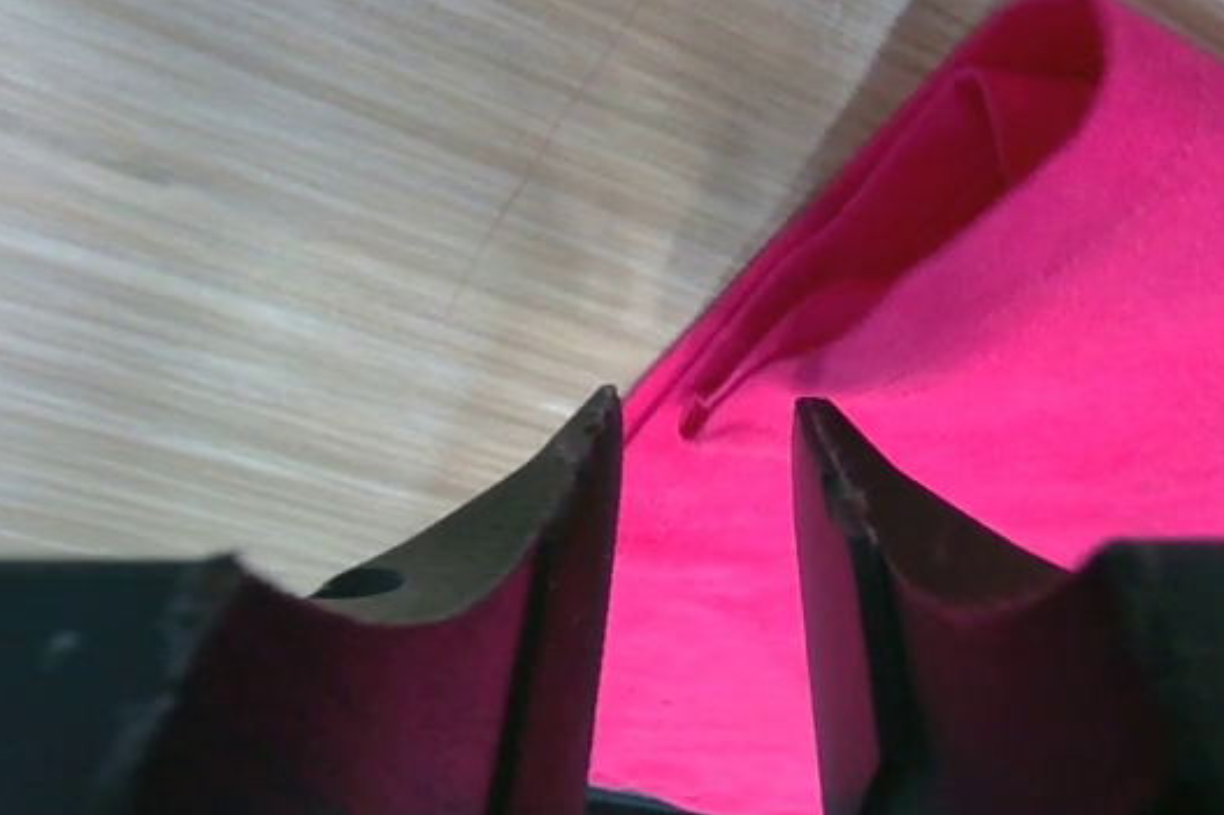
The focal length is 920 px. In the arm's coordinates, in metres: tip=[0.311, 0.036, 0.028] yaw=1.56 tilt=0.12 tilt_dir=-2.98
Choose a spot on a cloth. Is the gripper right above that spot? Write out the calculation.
Cloth: at (1111, 293)
Going straight down, the gripper lands at: (715, 341)
Gap right in the image ≈ 0.061 m
Gap up in the image ≈ 0.021 m
Image right, in the arm's axes = (cos(yaw), sin(yaw)) = (cos(1.56), sin(1.56)) = (0.011, 1.000)
Image up, in the arm's axes = (-sin(yaw), cos(yaw)) = (-1.000, 0.011)
Move = gap right × image right + gap up × image up = 0.061 × (0.011, 1.000) + 0.021 × (-1.000, 0.011) = (-0.020, 0.061) m
Goal = tip + move = (0.311, 0.036) + (-0.020, 0.061) = (0.291, 0.097) m
Length of the move = √((-0.020)² + 0.061²) = 0.064 m
Lined up (within 0.02 m)? 0.064 ≥ 0.02, so no
